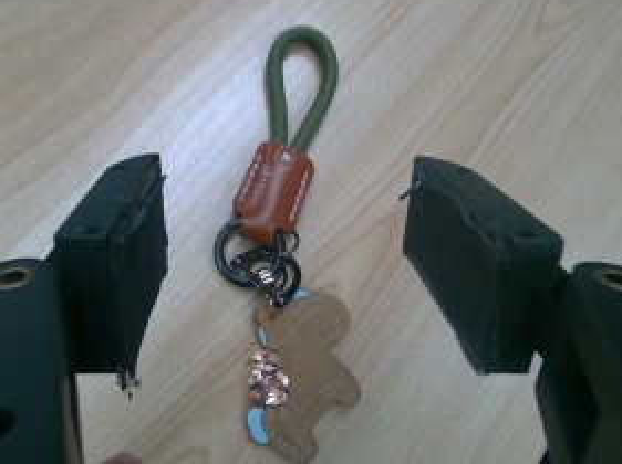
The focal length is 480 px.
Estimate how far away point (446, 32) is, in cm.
23.9
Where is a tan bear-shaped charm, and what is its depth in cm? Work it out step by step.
Location: (304, 381)
Edge pixels: (252, 373), (356, 381)
Size in the image = √((356 - 252)² + (381 - 373)²) = 104 px
Real size ≈ 3.8 cm
Depth = focal length × real size / size in the image = 480 × 3.8 / 104 = 17.5 cm
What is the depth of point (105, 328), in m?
0.080
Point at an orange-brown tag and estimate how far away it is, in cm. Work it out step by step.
Location: (277, 180)
Edge pixels: (254, 240), (289, 149)
Size in the image = √((289 - 254)² + (240 - 149)²) = 97 px
Real size ≈ 3.9 cm
Depth = focal length × real size / size in the image = 480 × 3.9 / 97 = 19.3 cm
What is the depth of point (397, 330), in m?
0.188
